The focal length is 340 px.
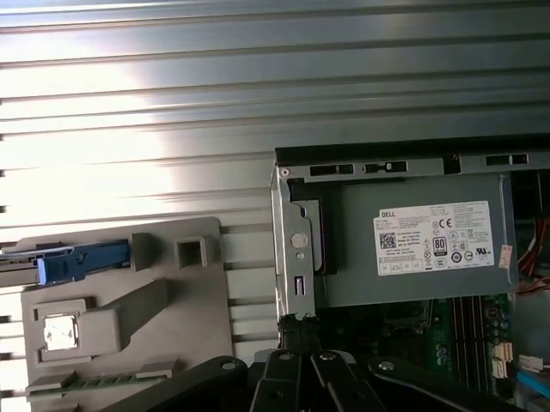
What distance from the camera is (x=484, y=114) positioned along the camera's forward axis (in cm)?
38.3

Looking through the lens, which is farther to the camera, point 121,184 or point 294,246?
point 121,184

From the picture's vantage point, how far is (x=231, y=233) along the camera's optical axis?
1.221ft

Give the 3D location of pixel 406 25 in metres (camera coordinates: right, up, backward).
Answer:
(0.149, 0.211, -0.384)

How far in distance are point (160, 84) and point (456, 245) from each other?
13.10 inches

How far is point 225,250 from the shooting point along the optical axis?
37.1 centimetres

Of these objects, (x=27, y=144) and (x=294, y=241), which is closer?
(x=294, y=241)

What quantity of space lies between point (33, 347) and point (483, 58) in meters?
0.587

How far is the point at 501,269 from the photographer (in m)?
0.219

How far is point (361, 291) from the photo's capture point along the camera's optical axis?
0.710 feet

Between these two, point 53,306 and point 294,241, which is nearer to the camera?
point 294,241

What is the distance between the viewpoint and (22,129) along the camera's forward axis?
37.1cm

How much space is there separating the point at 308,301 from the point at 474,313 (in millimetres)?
251

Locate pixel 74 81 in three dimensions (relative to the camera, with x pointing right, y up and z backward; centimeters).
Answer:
(-22.2, 14.3, -37.3)

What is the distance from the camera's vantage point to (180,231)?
0.366 m

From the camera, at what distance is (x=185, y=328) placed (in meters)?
0.362

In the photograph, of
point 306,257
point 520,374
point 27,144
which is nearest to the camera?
point 306,257

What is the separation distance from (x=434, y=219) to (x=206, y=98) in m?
0.271

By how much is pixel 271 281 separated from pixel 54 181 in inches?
10.29

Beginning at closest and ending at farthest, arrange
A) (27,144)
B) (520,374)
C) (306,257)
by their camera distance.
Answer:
(306,257) → (520,374) → (27,144)

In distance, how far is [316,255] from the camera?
203mm

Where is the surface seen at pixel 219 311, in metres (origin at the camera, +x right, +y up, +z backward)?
(-0.059, -0.108, -0.364)

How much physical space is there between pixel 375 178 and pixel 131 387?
327mm
